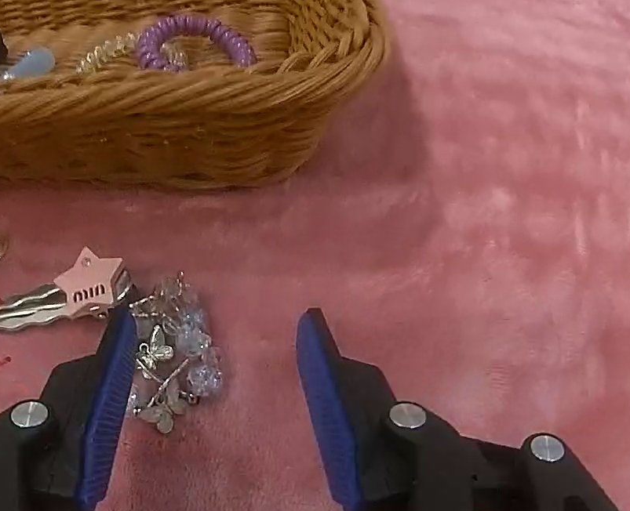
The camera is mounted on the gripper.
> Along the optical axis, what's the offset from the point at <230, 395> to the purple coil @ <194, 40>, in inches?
2.7
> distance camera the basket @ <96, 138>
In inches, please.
5.2
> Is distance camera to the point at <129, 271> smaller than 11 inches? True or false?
True
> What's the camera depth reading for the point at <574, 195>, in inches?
6.9
